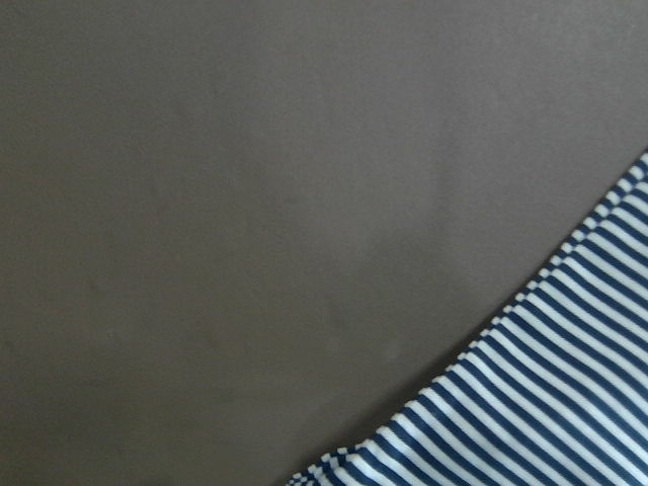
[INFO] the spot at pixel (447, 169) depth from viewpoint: 17 cm
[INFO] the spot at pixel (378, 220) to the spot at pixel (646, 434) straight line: 11 cm
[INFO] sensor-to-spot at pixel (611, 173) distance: 17 cm
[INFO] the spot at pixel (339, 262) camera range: 17 cm
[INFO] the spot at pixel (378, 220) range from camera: 17 cm
